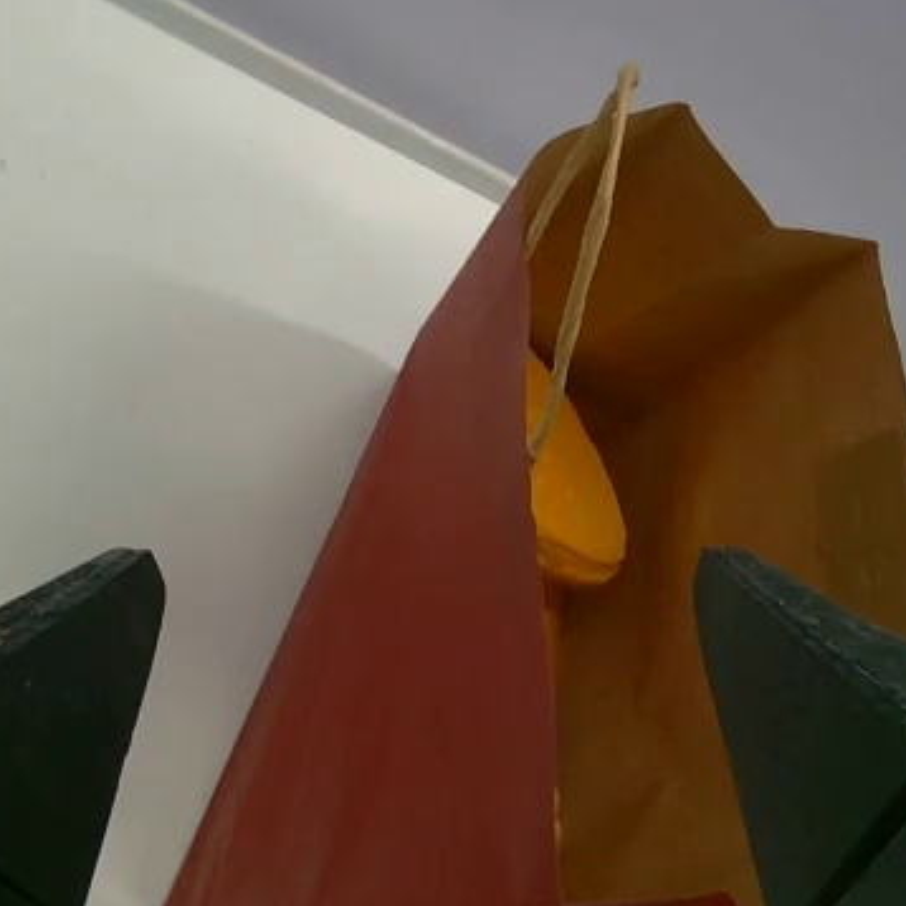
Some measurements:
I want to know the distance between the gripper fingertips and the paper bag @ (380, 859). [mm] 172
